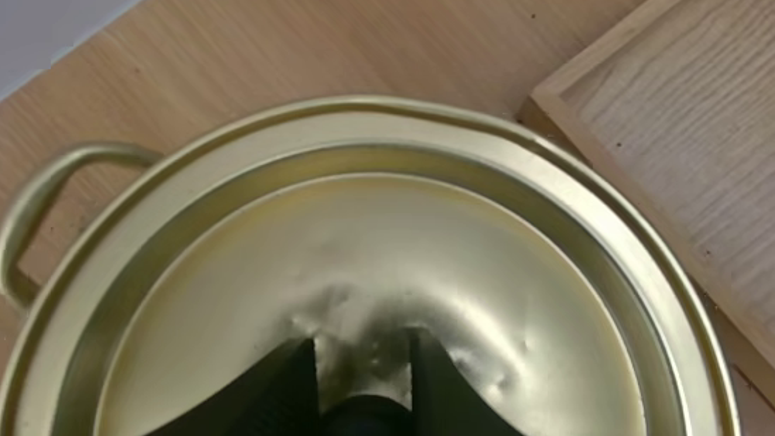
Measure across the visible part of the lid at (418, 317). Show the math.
True size ≈ 16.7 cm
Edges: (52, 278), (717, 349)
Size in the image = √((717 - 52)² + (349 - 278)²) = 669 px
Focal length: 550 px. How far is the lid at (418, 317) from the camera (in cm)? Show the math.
Depth = focal length × true size / size in the image = 550 × 16.7 / 669 = 13.7 cm
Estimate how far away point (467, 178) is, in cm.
14.4
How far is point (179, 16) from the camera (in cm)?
24.0
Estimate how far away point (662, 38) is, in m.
0.225
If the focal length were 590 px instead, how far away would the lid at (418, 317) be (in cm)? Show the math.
Depth = focal length × true size / size in the image = 590 × 16.7 / 669 = 14.7 cm
